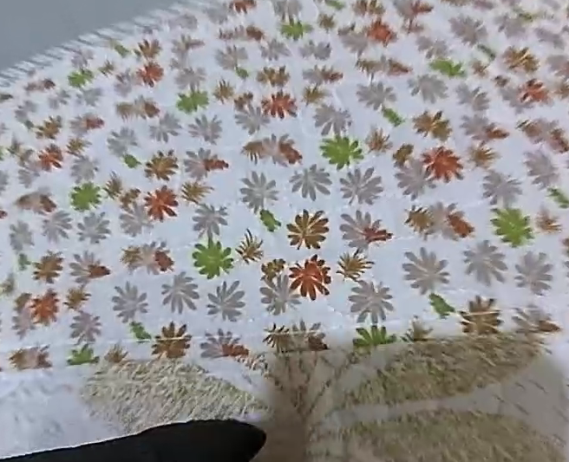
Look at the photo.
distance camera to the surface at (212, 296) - 174 mm
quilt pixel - (380, 182)
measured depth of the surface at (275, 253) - 176 mm
